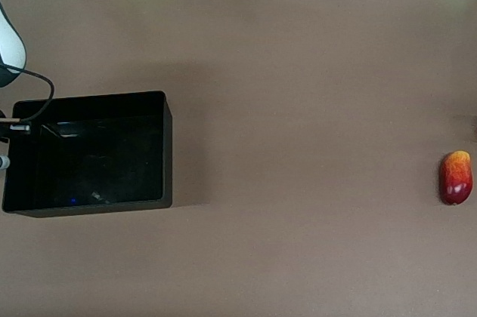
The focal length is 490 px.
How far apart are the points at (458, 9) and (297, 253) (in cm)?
72.8
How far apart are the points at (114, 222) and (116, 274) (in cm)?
11.2
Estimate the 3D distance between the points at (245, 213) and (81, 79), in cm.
51.5
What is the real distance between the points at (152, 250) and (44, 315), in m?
0.244
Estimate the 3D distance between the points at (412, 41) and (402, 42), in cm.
2.5
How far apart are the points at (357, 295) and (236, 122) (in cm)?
46.6
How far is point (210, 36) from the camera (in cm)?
121.3
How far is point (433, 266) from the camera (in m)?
1.031
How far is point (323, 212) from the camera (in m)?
1.070
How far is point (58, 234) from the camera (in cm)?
105.5
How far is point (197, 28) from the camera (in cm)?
121.8
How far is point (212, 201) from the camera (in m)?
1.078
